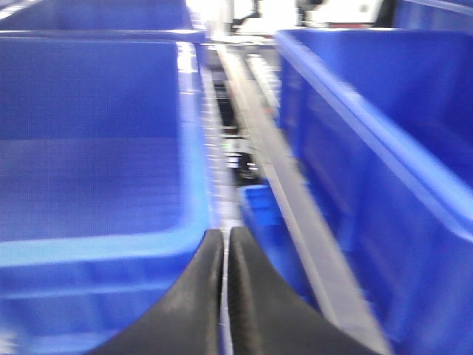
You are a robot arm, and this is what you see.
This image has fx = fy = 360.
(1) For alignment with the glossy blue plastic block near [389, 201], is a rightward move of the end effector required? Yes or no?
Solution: yes
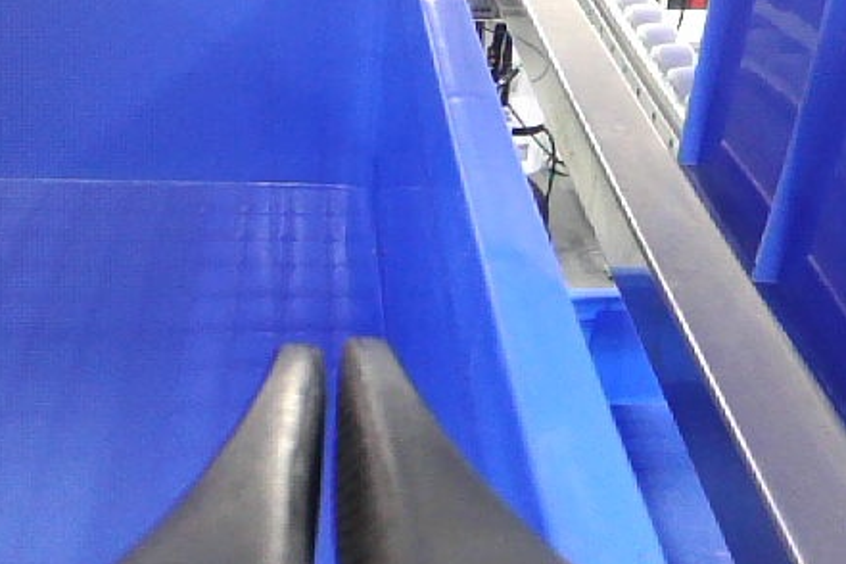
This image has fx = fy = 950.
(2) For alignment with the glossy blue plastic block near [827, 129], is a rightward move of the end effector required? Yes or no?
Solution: yes
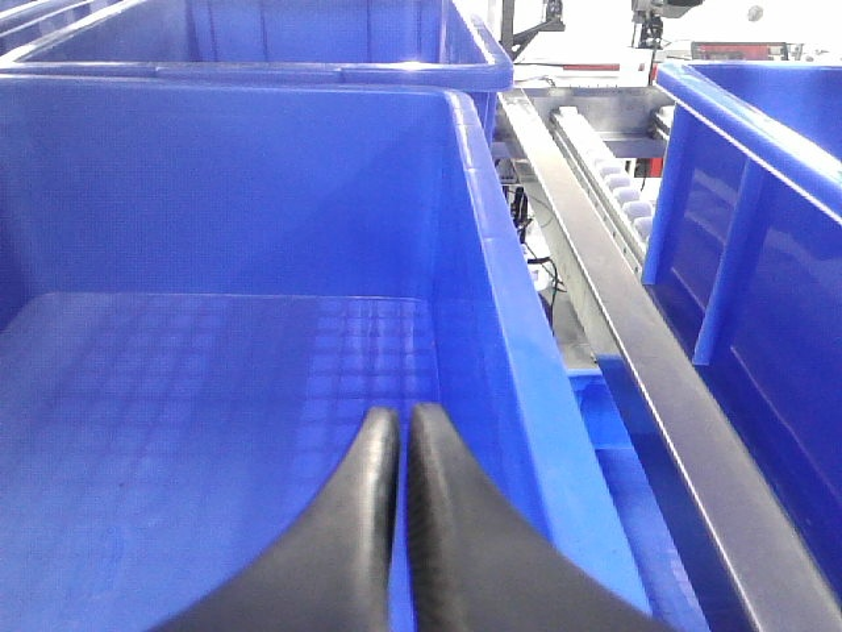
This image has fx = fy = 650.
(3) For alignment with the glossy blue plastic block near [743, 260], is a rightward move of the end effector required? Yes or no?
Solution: yes
